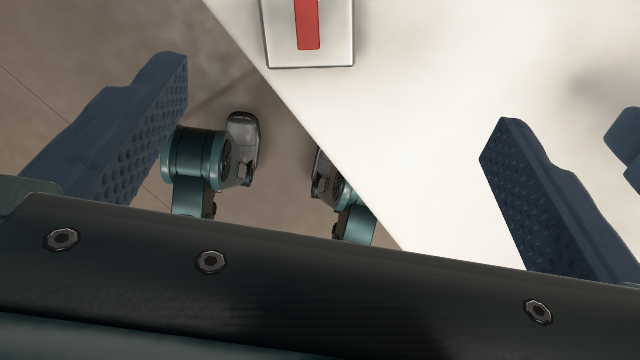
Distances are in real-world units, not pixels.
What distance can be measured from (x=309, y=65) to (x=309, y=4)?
33 mm

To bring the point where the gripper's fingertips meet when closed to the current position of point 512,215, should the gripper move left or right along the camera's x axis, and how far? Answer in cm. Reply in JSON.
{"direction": "right", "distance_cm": 5.2}

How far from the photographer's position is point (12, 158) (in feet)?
4.075

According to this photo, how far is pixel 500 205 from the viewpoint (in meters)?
0.137

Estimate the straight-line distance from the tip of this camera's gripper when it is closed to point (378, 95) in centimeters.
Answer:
10.8

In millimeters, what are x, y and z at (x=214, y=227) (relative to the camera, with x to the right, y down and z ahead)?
(-17, 7, 65)

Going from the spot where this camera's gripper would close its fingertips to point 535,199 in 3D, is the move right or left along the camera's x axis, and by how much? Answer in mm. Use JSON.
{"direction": "right", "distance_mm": 54}

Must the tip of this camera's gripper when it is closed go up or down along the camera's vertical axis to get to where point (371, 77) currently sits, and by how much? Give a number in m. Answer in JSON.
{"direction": "up", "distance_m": 0.035}

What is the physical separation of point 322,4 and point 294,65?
3.6cm

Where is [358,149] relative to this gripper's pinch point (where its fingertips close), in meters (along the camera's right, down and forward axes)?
(0.017, 0.005, 0.127)

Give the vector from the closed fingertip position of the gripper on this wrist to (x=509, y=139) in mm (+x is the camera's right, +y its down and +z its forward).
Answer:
(55, 11, -10)

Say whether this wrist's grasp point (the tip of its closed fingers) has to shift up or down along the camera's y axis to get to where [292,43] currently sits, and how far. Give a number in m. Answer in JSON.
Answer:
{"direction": "up", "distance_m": 0.048}

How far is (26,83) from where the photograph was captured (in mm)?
1084

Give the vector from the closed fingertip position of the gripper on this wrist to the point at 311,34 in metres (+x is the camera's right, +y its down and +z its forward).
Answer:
(-0.013, -0.050, 0.065)

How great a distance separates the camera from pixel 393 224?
0.319 m

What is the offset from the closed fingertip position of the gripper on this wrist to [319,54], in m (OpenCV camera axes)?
(-0.009, -0.043, 0.075)

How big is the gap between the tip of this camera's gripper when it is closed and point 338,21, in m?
0.085

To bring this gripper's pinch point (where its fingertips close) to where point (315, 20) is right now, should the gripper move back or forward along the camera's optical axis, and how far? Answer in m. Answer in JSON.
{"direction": "forward", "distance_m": 0.061}

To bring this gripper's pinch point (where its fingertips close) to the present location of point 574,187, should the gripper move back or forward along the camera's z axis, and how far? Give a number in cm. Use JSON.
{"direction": "back", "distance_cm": 3.2}

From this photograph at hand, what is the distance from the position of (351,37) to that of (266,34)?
0.045 metres
